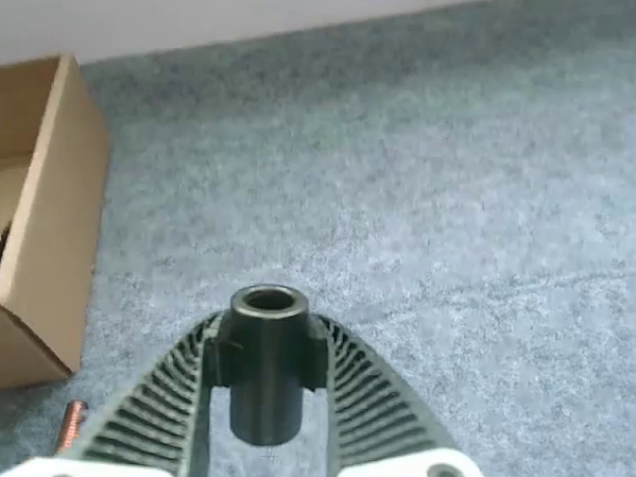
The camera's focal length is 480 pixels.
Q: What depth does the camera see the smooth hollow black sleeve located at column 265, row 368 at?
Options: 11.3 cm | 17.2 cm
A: 11.3 cm
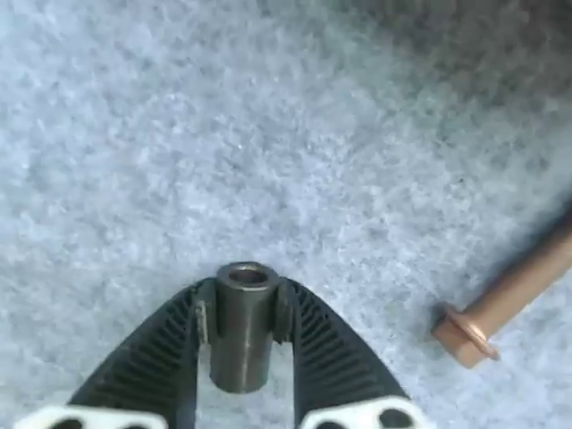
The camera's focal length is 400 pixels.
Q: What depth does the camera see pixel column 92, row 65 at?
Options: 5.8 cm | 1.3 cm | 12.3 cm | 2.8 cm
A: 12.3 cm
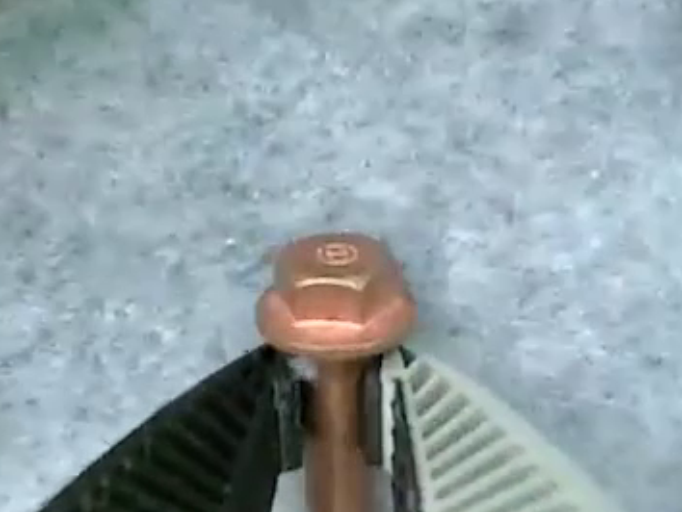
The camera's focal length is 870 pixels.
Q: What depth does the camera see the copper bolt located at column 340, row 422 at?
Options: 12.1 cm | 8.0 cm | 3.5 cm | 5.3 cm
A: 12.1 cm
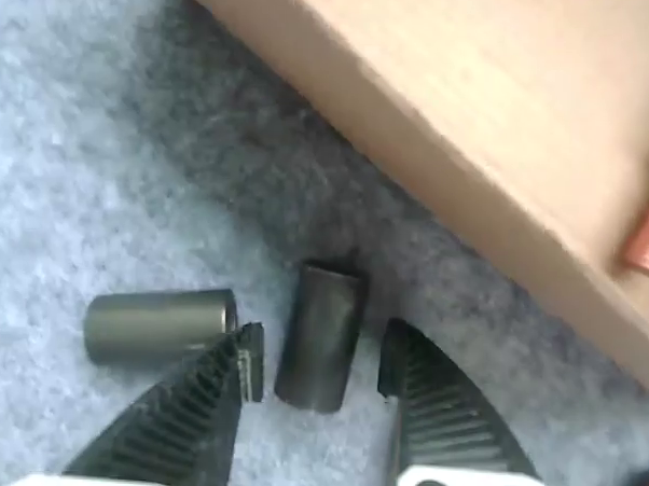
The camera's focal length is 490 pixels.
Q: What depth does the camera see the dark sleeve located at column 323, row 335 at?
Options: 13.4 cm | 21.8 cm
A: 13.4 cm
